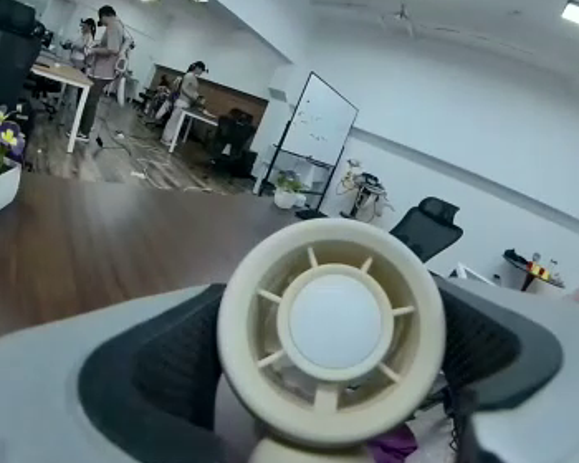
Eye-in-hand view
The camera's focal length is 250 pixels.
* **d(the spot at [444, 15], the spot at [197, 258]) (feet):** 12.2
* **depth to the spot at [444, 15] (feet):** 6.5
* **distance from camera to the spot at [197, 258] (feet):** 1.6
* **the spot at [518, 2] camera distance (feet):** 3.9
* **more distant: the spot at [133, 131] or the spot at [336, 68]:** spot at [133, 131]
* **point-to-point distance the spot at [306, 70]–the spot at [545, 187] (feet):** 12.8
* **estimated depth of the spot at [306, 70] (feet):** 11.5
